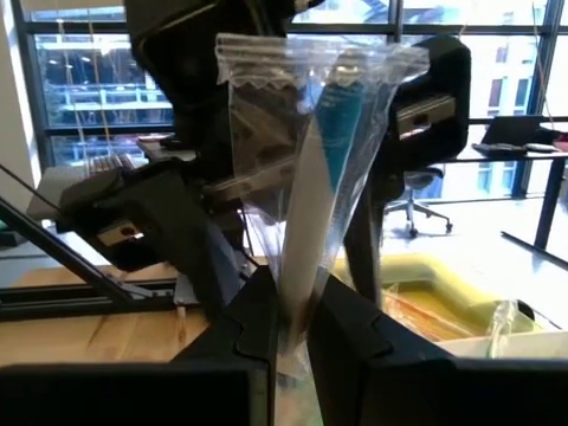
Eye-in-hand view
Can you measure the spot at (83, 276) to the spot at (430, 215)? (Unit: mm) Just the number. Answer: 3561
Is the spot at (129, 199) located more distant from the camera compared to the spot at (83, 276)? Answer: Nope.
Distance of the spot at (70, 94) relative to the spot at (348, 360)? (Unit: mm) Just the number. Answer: 3804
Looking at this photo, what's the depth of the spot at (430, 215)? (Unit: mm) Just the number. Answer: 3692
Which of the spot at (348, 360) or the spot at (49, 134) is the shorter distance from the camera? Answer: spot at (348, 360)
